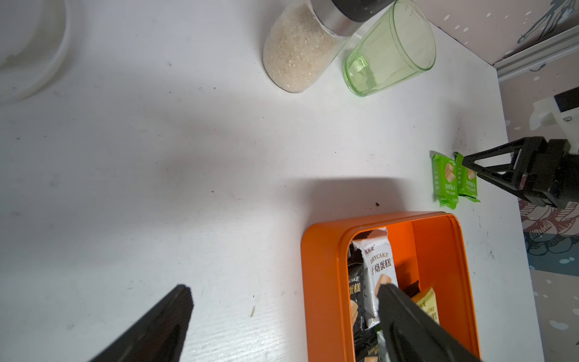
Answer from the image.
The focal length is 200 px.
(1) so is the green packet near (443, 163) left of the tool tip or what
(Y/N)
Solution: N
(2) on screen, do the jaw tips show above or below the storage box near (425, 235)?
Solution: below
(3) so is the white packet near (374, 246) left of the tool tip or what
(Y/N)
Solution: N
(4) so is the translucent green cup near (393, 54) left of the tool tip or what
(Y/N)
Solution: N
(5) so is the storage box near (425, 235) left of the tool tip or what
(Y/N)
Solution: N
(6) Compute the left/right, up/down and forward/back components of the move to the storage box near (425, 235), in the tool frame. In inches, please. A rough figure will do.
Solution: 7 in to the right; 4 in down; 6 in forward
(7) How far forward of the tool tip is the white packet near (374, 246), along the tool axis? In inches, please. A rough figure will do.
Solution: 3 in
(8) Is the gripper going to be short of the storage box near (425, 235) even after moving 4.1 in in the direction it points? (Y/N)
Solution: Y
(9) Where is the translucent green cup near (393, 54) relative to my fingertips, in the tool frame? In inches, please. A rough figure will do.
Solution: 4 in to the right; 4 in up; 7 in forward
